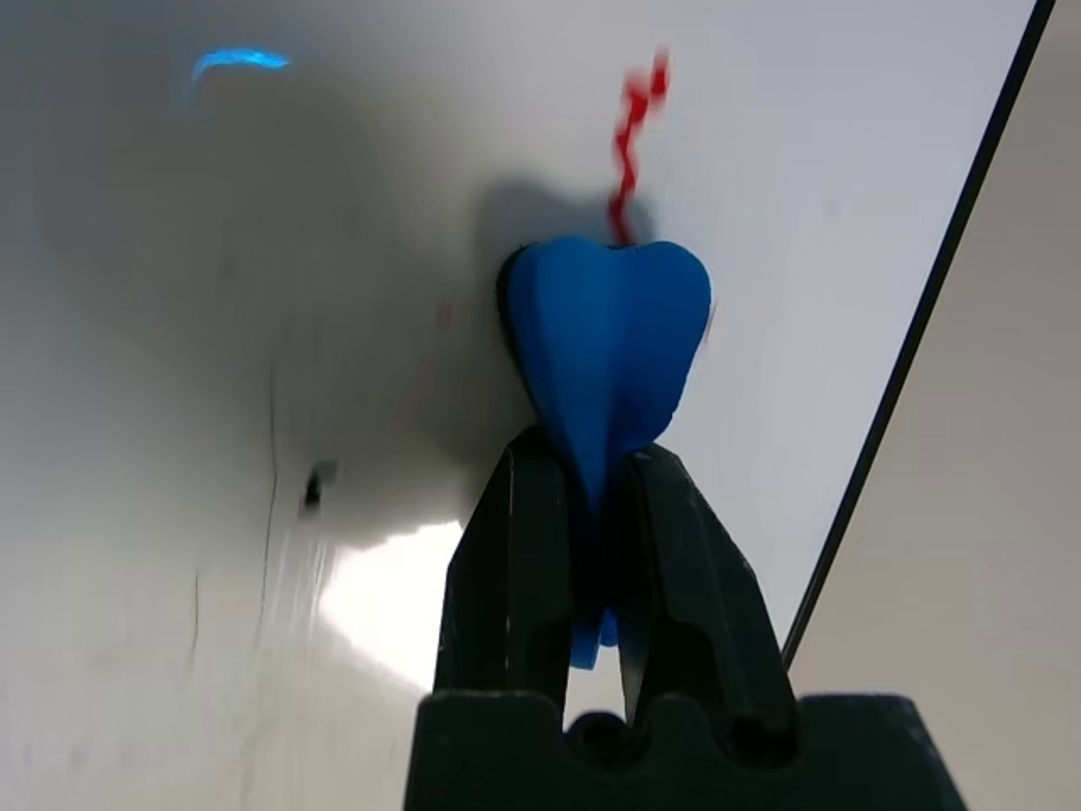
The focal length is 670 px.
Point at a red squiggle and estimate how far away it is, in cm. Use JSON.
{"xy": [627, 142], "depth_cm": 11.9}
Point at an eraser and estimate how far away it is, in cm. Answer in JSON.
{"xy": [607, 348], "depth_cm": 10.9}
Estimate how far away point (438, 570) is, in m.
0.139
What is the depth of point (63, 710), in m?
0.108
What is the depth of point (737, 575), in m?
0.084
